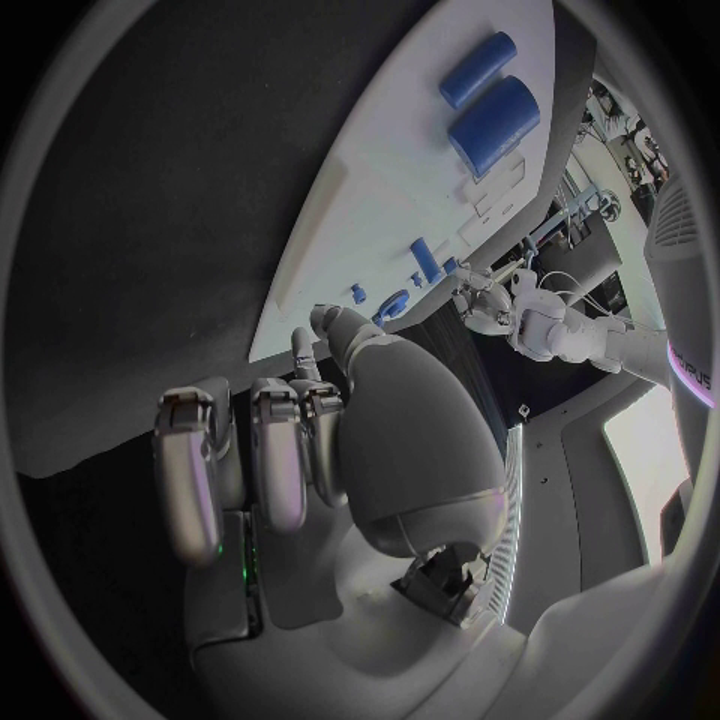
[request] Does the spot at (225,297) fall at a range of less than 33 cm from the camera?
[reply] Yes
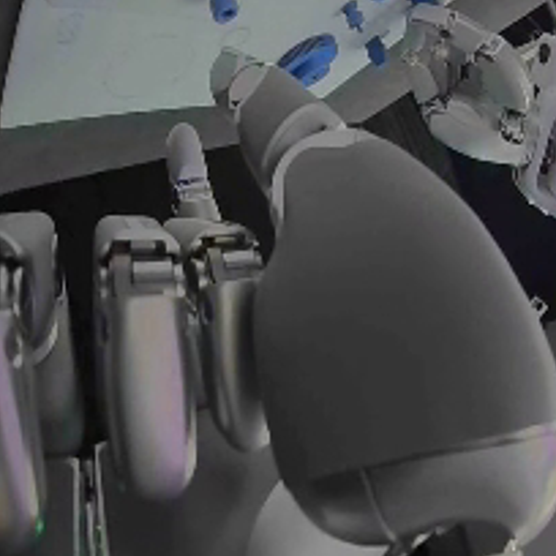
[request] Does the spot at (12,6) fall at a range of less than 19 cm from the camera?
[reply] Yes
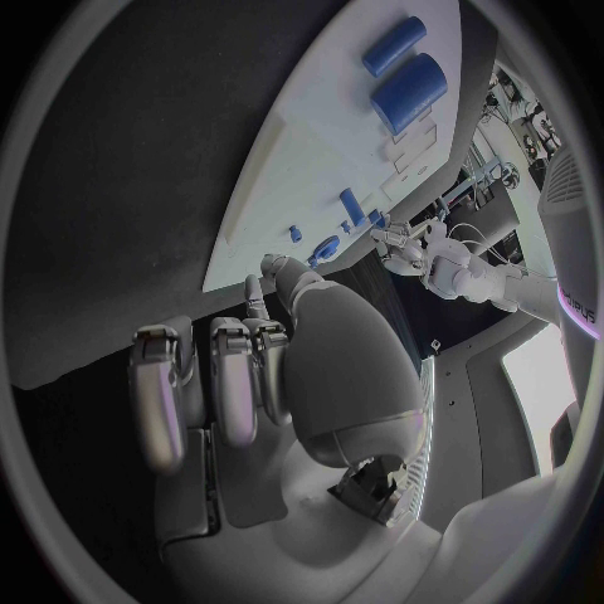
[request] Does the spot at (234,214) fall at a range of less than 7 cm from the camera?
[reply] No
